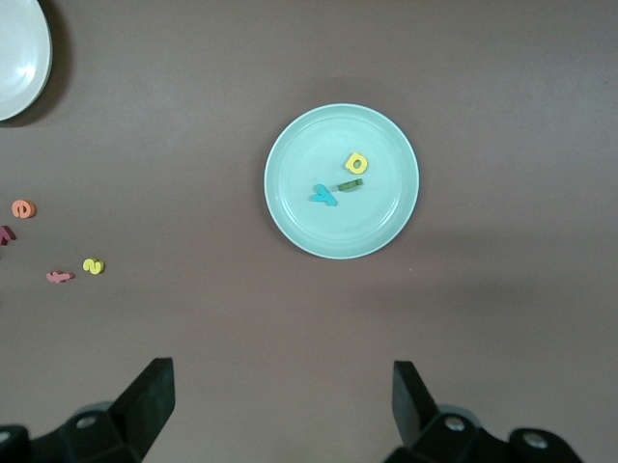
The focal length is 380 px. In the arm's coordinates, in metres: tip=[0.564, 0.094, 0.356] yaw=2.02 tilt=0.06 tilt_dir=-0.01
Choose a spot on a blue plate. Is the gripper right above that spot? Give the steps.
Blue plate: pixel (310, 153)
Spot straight below the gripper: (307, 233)
Offset right in the image ~ 0.006 m
Offset up in the image ~ 0.106 m
Image right, in the arm's axes = (cos(yaw), sin(yaw)) = (cos(2.02), sin(2.02)) = (-0.434, 0.901)
Image up, in the arm's axes = (-sin(yaw), cos(yaw)) = (-0.901, -0.434)
Move = offset right * image right + offset up * image up = 0.006 * (-0.434, 0.901) + 0.106 * (-0.901, -0.434) = (-0.098, -0.041) m
Target = tip + move = (0.564, 0.094) + (-0.098, -0.041) = (0.466, 0.053) m
Distance to move = sqrt((-0.098)**2 + (-0.041)**2) = 0.106 m
Lined up (within 0.02 m)? 0.106 >= 0.02, so no
